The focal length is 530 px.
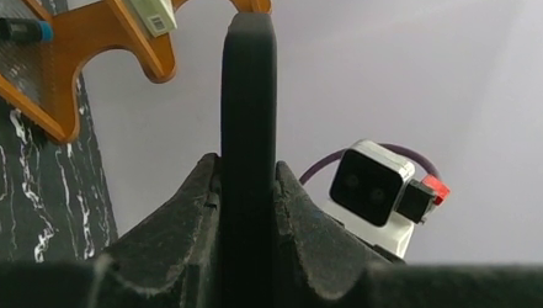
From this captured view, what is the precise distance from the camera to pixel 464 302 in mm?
34

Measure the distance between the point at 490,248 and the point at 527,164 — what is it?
133mm

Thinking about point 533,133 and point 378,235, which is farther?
point 533,133

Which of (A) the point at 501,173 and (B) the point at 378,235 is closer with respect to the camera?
(B) the point at 378,235

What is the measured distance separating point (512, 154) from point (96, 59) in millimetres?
670

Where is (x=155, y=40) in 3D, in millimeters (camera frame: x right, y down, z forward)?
(-144, -142, 648)

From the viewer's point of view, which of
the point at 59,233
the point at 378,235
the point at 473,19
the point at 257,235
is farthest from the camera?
the point at 473,19

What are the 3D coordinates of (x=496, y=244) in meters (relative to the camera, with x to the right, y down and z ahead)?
(0.319, 0.127, 0.776)

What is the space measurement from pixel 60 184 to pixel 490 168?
59.3 cm

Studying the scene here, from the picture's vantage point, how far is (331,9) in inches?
33.41

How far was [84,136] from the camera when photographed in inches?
30.23

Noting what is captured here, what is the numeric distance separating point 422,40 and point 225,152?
0.772m

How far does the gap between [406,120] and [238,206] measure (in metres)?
0.731

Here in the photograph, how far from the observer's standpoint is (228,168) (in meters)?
0.115

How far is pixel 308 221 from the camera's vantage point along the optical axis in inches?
3.90

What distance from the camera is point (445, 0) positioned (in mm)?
829

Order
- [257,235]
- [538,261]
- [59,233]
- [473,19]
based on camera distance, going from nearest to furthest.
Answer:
[257,235] → [59,233] → [538,261] → [473,19]

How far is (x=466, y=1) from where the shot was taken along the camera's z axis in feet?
2.707

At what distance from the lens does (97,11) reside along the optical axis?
67.2cm

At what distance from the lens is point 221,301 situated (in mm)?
114

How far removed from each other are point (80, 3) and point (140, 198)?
0.357m

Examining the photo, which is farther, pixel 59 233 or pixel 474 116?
pixel 474 116

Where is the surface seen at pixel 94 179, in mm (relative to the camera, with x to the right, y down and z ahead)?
(-253, 35, 757)
